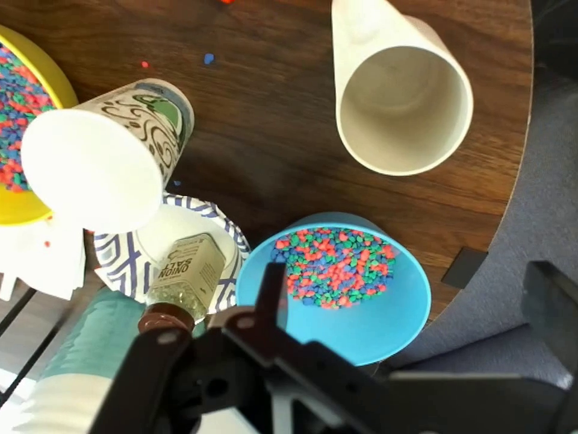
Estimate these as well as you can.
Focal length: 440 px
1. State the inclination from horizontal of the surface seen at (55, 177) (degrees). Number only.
3
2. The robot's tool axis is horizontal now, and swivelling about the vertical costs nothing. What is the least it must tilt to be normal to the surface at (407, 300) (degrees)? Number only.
19
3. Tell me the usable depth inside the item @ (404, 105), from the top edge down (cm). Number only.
9.7
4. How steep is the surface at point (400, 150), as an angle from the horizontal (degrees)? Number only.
90
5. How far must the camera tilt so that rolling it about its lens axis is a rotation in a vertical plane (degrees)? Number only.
55
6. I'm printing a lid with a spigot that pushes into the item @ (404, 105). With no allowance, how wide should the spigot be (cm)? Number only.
7.9
